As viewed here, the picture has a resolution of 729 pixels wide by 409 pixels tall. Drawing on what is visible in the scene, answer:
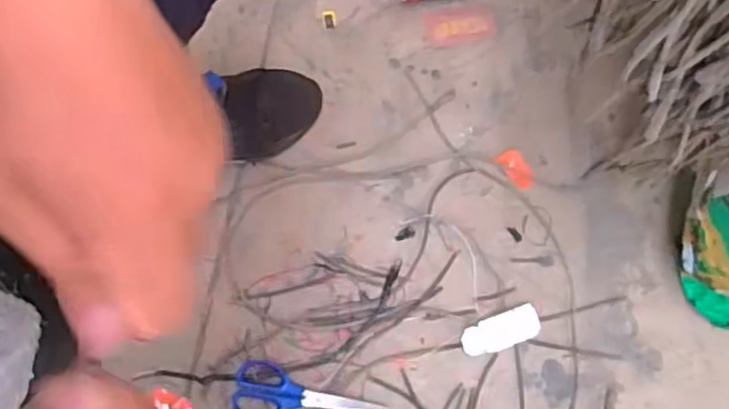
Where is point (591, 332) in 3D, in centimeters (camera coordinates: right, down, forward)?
(25.7, 14.4, 81.5)

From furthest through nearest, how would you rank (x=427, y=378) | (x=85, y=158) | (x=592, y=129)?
(x=592, y=129)
(x=427, y=378)
(x=85, y=158)

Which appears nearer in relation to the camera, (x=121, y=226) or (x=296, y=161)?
(x=121, y=226)

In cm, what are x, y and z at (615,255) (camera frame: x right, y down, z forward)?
(29.9, 6.0, 85.1)

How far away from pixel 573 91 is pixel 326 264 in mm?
383

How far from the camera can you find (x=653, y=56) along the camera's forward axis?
498mm

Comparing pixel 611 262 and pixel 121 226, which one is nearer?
pixel 121 226

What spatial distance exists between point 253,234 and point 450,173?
0.248 metres

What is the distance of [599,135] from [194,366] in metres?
0.562

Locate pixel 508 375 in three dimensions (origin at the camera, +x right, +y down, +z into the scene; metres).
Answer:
(0.161, 0.191, 0.802)

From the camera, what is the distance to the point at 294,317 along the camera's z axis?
2.587 feet

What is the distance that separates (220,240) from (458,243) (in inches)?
11.04

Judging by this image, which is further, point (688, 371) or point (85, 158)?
point (688, 371)

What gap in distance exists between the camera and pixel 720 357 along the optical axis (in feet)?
2.743

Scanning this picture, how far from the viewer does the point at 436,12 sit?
2.898 ft

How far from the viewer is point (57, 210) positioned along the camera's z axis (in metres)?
0.181

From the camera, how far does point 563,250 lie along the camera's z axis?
0.846 metres

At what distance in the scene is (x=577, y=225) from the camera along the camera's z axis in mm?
856

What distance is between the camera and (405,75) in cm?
86.2

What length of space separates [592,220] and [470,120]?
0.190 meters

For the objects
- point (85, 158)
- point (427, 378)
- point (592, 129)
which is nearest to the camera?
point (85, 158)

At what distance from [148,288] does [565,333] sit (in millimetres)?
697

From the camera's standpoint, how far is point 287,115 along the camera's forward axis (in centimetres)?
77.5
